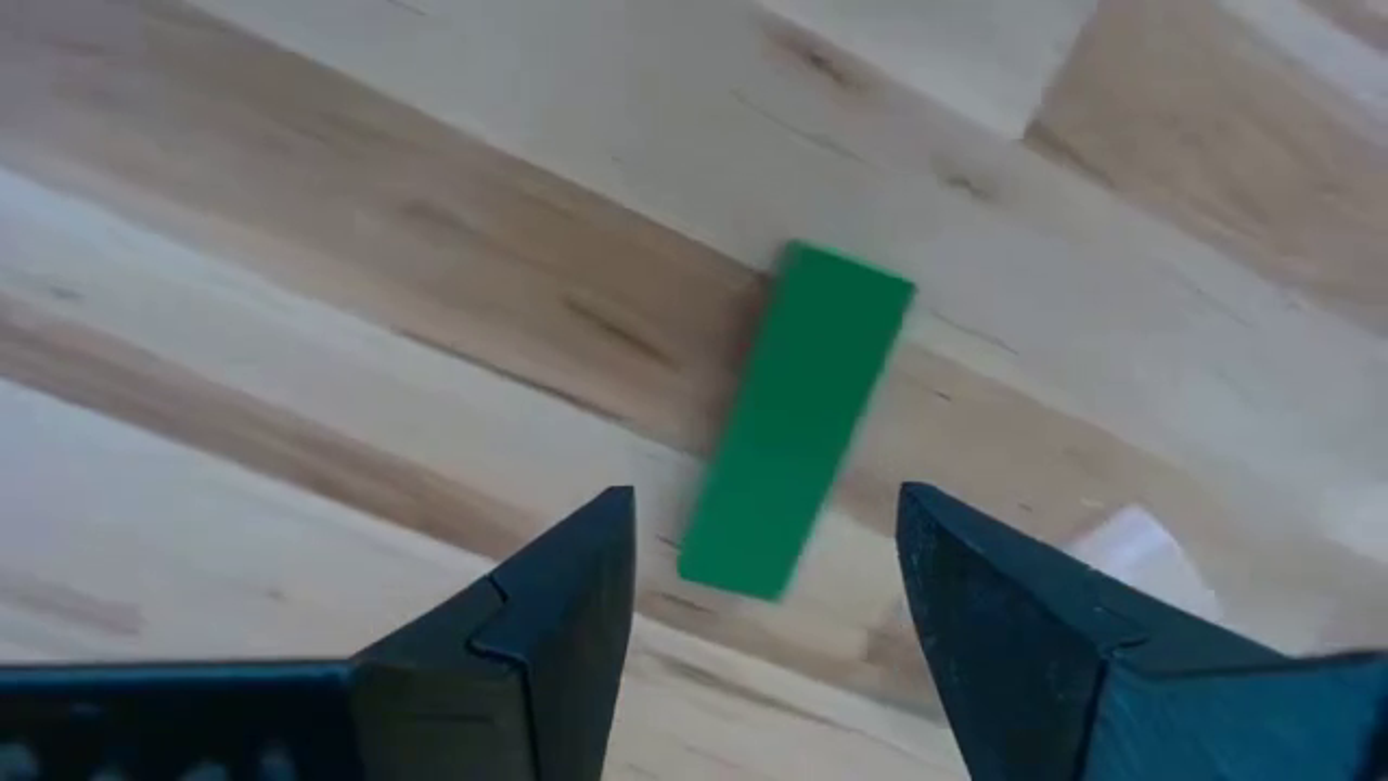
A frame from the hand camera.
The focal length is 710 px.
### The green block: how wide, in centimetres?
Approximately 2.7 cm

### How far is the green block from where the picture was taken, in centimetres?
Approximately 14.8 cm

